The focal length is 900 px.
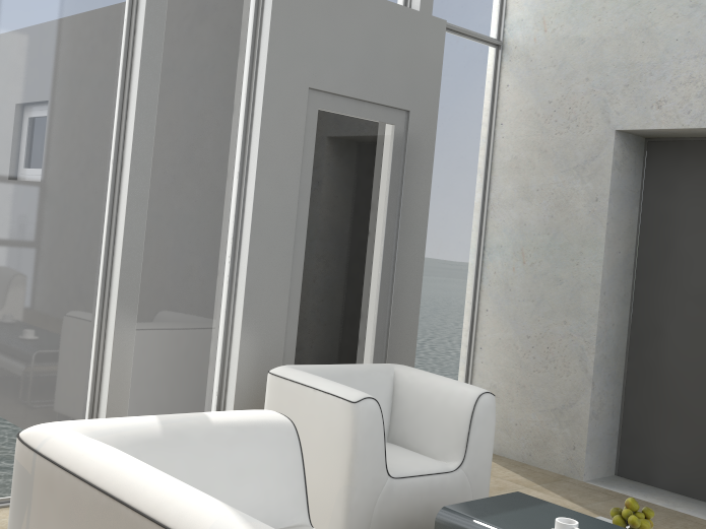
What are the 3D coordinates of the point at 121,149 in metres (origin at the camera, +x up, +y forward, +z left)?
(0.54, 4.17, 1.09)

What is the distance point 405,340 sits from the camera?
217 inches

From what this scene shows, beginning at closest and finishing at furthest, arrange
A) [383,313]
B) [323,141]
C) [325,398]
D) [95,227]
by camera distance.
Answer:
1. [325,398]
2. [95,227]
3. [323,141]
4. [383,313]

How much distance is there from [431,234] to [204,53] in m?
1.99

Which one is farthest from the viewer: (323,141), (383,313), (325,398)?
(383,313)

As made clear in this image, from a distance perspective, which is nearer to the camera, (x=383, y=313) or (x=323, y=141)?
(x=323, y=141)

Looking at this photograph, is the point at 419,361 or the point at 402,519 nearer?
the point at 402,519

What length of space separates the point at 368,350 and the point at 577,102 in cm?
201

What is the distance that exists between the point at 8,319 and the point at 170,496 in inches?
85.9

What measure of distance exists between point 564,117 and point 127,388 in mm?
3160

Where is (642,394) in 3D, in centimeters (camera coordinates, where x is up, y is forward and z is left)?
(-79, 560, -176)

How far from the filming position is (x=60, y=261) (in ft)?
13.3

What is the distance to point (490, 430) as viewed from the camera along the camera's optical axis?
13.3 ft

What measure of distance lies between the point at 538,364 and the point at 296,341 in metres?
1.69

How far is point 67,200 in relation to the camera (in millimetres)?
4049

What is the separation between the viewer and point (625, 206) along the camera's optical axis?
218 inches

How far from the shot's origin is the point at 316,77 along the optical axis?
4.84 metres

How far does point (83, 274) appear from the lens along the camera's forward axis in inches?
163

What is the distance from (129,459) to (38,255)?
6.35 feet

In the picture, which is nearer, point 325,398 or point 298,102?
point 325,398

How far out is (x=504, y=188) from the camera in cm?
597

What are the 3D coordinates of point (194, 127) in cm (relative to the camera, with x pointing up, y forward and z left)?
(69, 448, 80)

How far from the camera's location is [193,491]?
6.91ft
